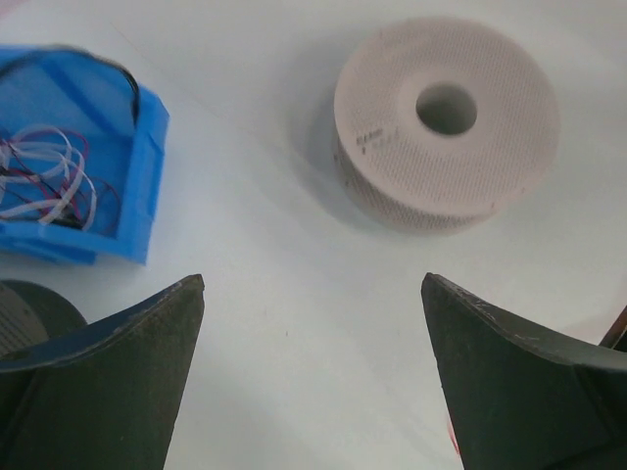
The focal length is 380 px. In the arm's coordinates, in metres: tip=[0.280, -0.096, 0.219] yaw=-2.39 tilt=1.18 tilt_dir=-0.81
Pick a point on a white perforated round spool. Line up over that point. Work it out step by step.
White perforated round spool: at (447, 115)
Spot straight below the gripper: (316, 317)
Gap right in the image ≈ 0.127 m
Gap up in the image ≈ 0.185 m
Image right, in the arm's axes = (cos(yaw), sin(yaw)) = (cos(-2.39), sin(-2.39)) = (-0.731, -0.683)
Image up, in the arm's axes = (-sin(yaw), cos(yaw)) = (0.683, -0.731)
Move = gap right · image right + gap up · image up = 0.127 · (-0.731, -0.683) + 0.185 · (0.683, -0.731) = (0.034, -0.222) m
Target = tip + move = (0.280, -0.096) + (0.034, -0.222) = (0.314, -0.318) m
Distance to move = √(0.034² + (-0.222)²) = 0.225 m
Lined up before the move (within 0.02 m)? 0.225 ≥ 0.02, so no
